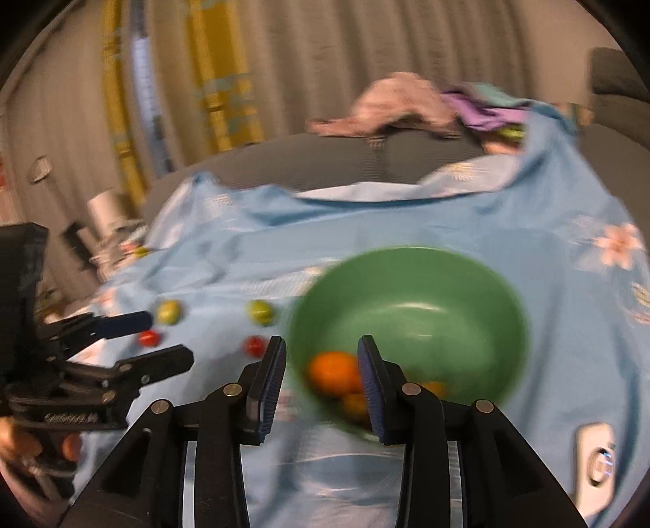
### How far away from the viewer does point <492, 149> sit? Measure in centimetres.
Around 45 cm

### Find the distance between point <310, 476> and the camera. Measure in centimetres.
Around 16 cm

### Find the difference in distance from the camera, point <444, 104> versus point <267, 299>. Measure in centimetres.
Around 7 cm

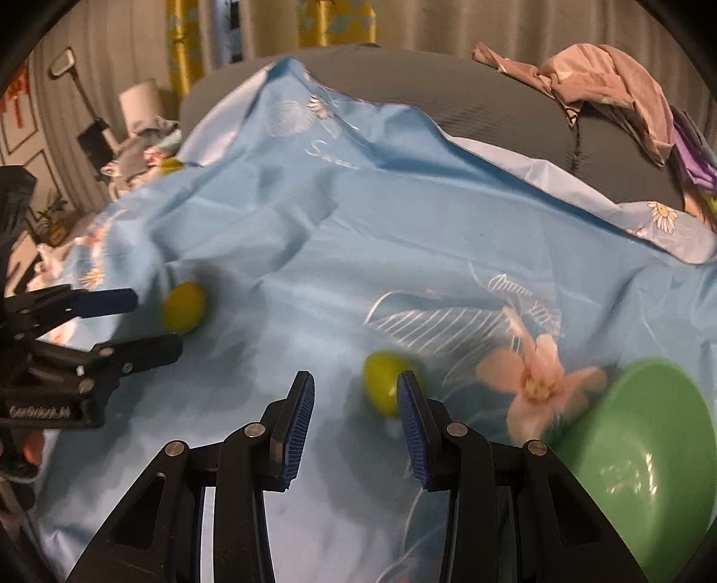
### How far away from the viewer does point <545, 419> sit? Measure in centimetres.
Around 12 cm

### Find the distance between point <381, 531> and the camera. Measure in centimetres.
Around 12 cm

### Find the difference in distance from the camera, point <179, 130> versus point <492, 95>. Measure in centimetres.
Around 17 cm

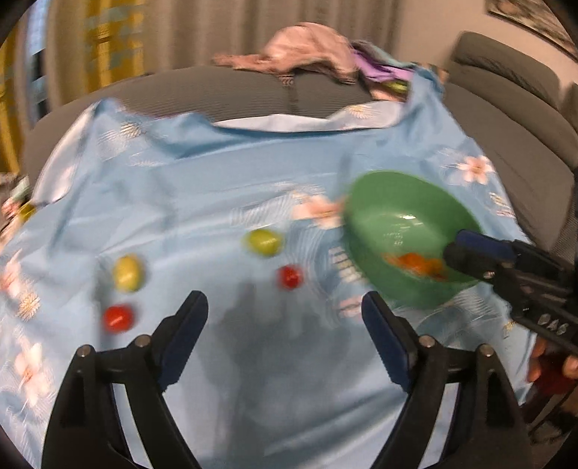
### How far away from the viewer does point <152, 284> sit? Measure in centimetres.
Around 23 cm

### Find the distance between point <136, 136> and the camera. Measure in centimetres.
Around 39 cm

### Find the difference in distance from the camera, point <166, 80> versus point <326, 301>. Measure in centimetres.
Around 16 cm

